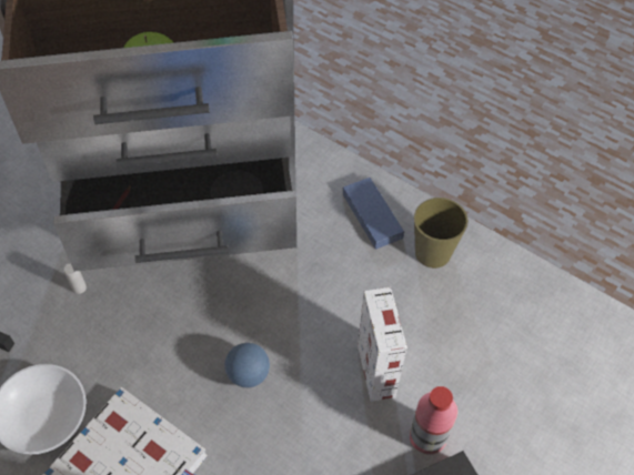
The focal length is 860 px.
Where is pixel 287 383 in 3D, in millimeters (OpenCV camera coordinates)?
(-45, 218, 1281)

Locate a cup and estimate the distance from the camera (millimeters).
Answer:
[439, 226], 1399 millimeters

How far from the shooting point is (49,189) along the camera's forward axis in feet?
4.840

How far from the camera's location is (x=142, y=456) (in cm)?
118.8

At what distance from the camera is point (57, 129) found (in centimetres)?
97.7

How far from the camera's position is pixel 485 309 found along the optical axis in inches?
53.40

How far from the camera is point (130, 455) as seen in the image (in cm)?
118.9

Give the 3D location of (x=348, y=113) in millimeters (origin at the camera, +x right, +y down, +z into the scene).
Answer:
(86, -344, 2398)

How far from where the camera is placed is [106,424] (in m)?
1.213

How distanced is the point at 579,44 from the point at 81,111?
76.28 inches

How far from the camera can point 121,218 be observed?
1120 millimetres

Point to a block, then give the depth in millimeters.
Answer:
[2,341], 1282 millimeters

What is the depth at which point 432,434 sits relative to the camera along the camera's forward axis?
45.70 inches

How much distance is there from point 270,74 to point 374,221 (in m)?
0.510

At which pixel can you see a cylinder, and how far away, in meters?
[74, 279], 1.323 meters

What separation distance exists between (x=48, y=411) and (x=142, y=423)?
151 mm

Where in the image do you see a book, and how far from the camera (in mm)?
(111, 470), 1177 mm
